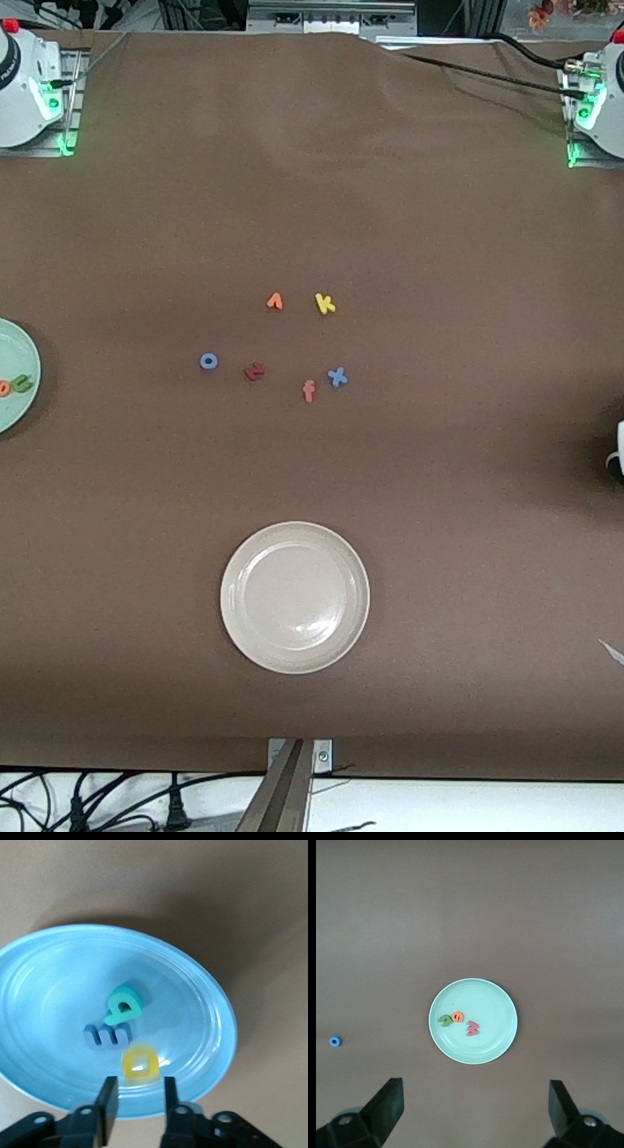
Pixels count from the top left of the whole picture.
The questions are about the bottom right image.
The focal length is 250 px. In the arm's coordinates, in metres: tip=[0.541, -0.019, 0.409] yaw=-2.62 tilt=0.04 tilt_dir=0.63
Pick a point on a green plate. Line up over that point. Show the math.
Green plate: at (493, 1001)
Where the gripper would land: (494, 999)
Offset right in the picture ~ -0.003 m
Offset up in the picture ~ -0.004 m
Picture right, in the arm's axes = (cos(yaw), sin(yaw)) = (cos(-2.62), sin(-2.62)) = (-0.867, -0.498)
Picture up, in the arm's axes = (-sin(yaw), cos(yaw)) = (0.498, -0.867)
Move = offset right * picture right + offset up * picture up = -0.003 * (-0.867, -0.498) + (-0.004) * (0.498, -0.867) = (0.001, 0.005) m
New position = tip + move = (0.541, -0.019) + (0.001, 0.005) = (0.542, -0.014) m
Distance to move = sqrt(0.001**2 + 0.005**2) = 0.005 m
Lined up to begin with (within 0.02 m)? 0.005 < 0.02, so yes
